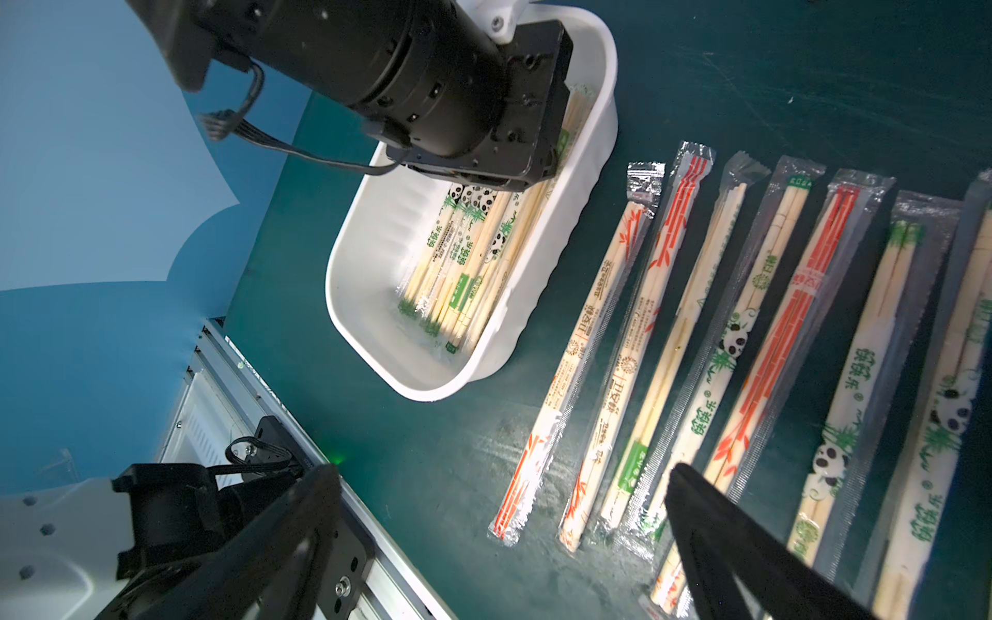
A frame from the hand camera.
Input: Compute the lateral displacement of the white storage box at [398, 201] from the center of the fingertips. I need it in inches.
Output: left by 3.6
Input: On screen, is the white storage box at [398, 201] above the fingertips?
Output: yes
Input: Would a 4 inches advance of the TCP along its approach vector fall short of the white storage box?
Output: yes
